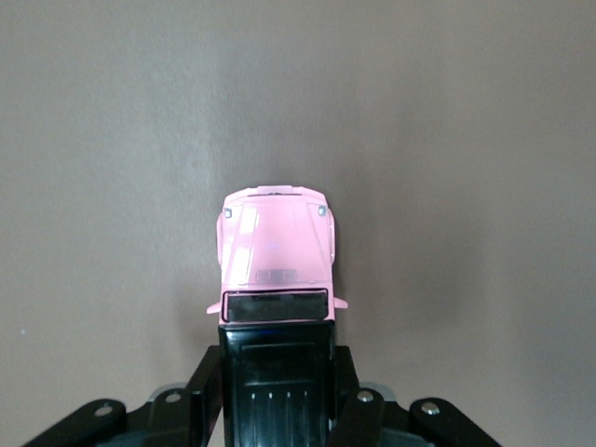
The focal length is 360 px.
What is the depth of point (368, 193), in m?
0.178
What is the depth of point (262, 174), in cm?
17.4
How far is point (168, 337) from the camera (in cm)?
17.7
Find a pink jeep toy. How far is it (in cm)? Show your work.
Location: (276, 232)
Edge pixels: (272, 187), (277, 321)
Size in the image = √((277 − 272)² + (321 − 187)²) = 134 px
True size ≈ 5.6 cm
Depth = focal length × true size / size in the image = 360 × 5.6 / 134 = 15.0 cm
